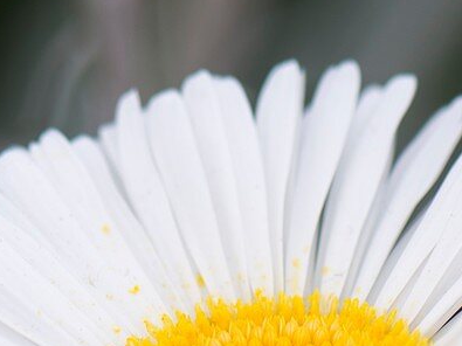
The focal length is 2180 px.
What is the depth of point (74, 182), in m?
0.096
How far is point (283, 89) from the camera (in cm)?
9.8
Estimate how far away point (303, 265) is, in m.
0.100
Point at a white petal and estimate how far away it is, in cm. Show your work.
Pixel: (316, 167)
Endpoints: (288, 291), (342, 64)
Apparent span = √((342 - 288)² + (291 - 64)²) = 233 px
Real span ≈ 1.1 cm
Distance from the camera = focal length × real span / apparent span = 2180 × 1.1 / 233 = 10.3 cm
